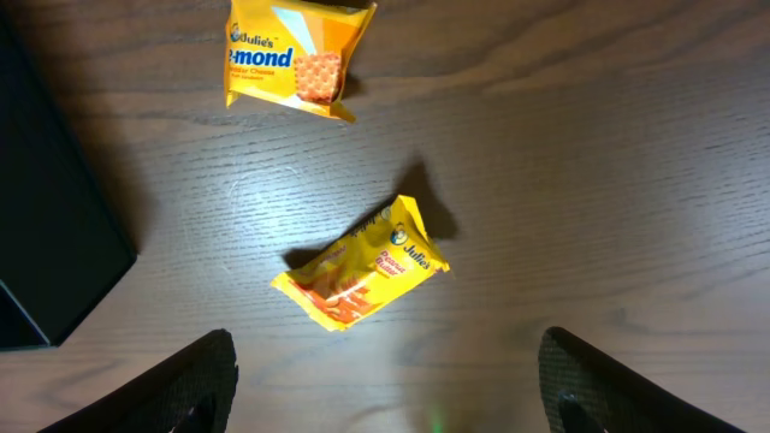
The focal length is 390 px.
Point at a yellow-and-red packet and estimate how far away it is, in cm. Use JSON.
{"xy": [292, 36], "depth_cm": 18.0}
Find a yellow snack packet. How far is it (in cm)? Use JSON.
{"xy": [383, 257], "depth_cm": 23.7}
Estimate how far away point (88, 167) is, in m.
0.240
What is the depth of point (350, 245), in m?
0.255
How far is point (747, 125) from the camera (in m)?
0.227
